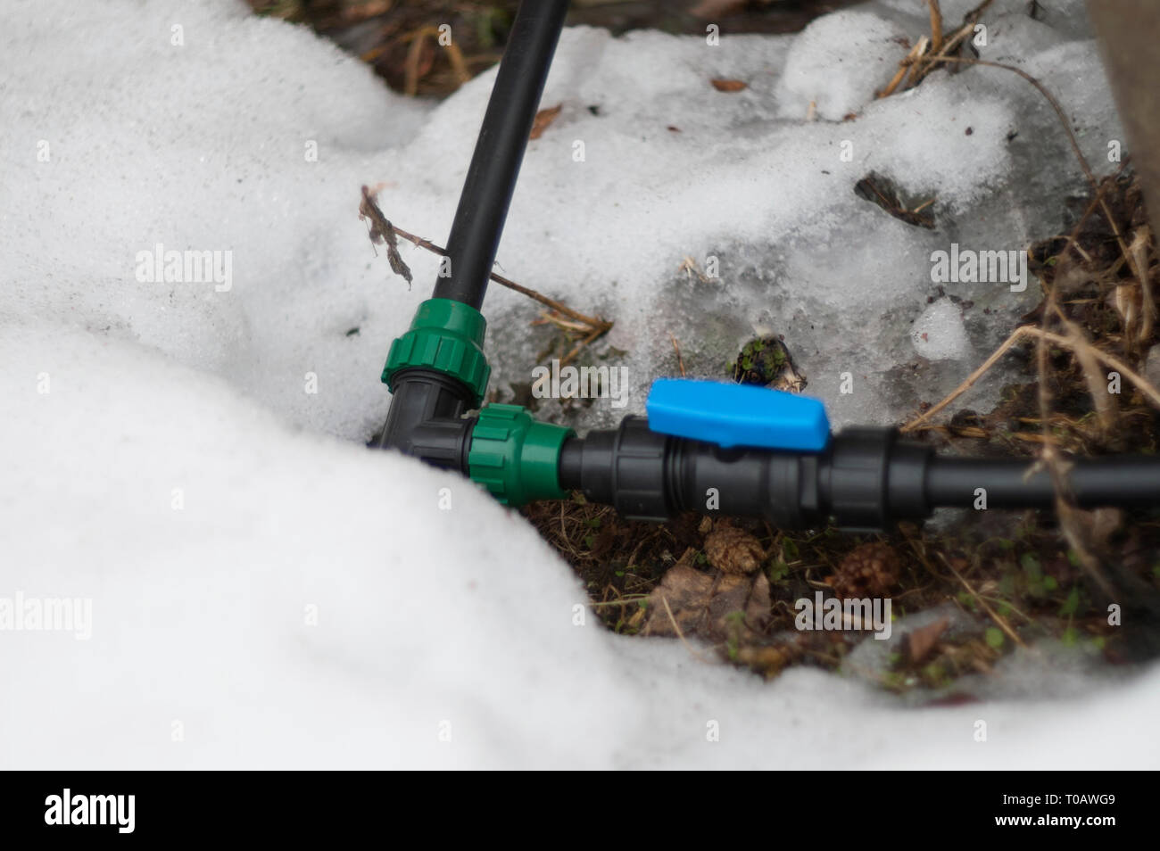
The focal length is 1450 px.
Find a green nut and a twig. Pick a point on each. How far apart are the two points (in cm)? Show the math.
Green nut: at (443, 344), depth: about 64.3 cm
Twig: at (442, 251), depth: about 66.6 cm
Offset in the image plane: about 4.4 cm
Depth offset = 66.6 - 64.3 = 2.3 cm
Total distance = sqrt(offset in the image plane^2 + depth offset^2) = sqrt(4.4^2 + 2.3^2) = 5.0 cm
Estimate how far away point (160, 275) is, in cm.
74.7
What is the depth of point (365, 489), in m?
0.61
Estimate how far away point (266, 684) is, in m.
0.56
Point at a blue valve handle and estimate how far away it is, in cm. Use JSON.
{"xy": [738, 415], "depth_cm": 57.3}
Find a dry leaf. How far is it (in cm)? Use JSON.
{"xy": [708, 604], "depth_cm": 63.0}
